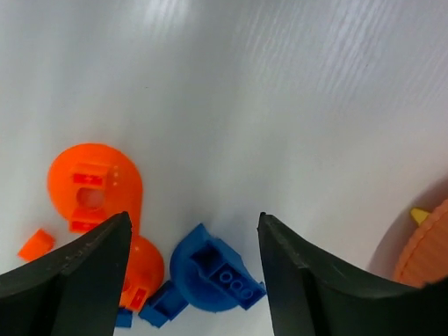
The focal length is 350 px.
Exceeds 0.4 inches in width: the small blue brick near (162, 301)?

yes

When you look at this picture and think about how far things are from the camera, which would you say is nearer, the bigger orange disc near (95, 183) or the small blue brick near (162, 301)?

the bigger orange disc

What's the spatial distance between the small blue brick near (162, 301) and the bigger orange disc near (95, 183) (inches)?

~3.3 inches

